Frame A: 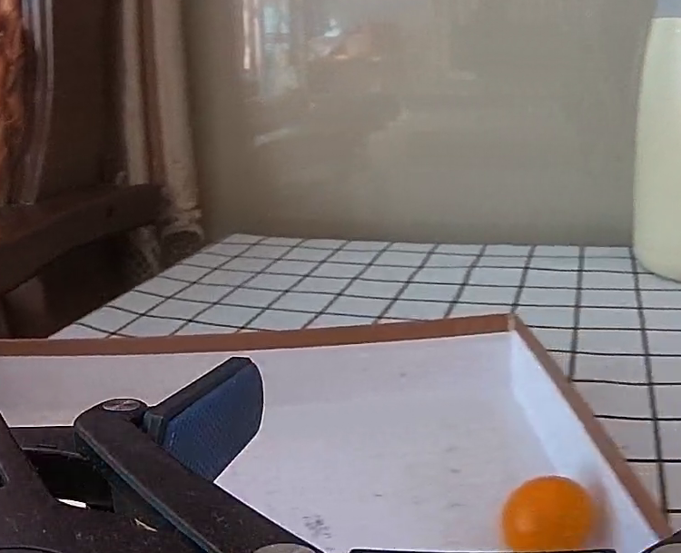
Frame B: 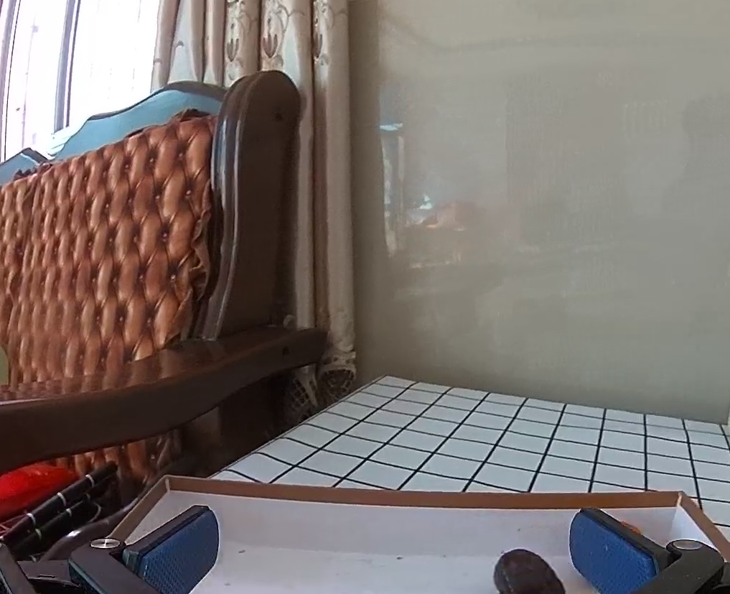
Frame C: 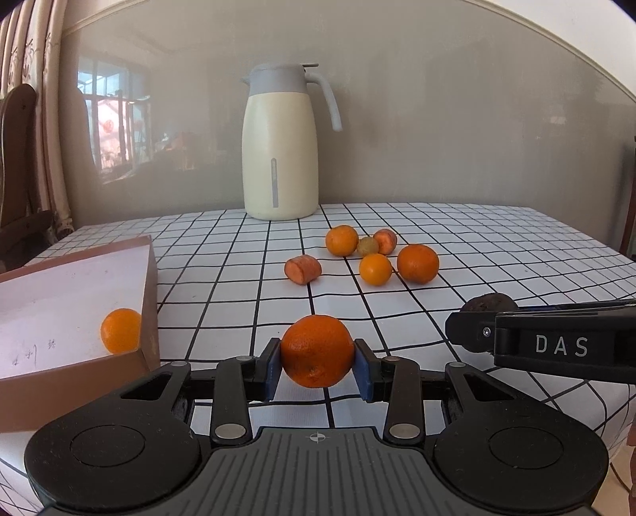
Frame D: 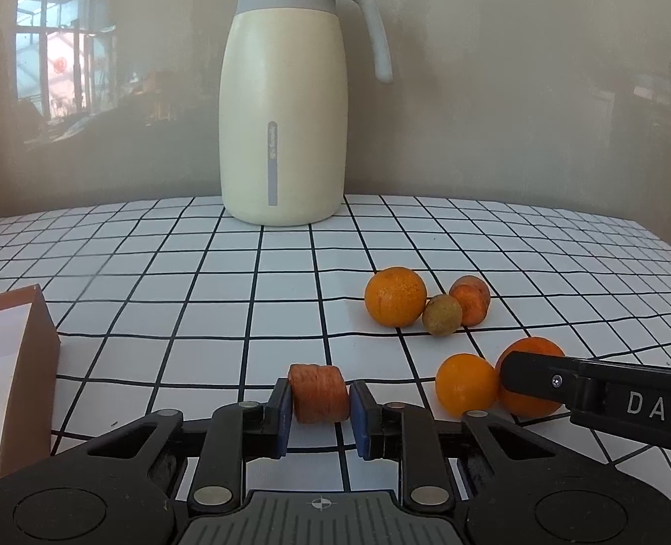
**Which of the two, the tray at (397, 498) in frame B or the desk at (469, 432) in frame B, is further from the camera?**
the desk

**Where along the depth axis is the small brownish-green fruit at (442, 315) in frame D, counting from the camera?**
~21.3 cm

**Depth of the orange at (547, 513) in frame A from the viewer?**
~22.3 cm

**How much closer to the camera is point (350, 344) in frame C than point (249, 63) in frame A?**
58.2 cm

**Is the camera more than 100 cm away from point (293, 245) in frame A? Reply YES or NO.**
NO

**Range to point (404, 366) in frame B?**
~70.8 cm

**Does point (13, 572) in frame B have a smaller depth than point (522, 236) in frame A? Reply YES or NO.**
YES

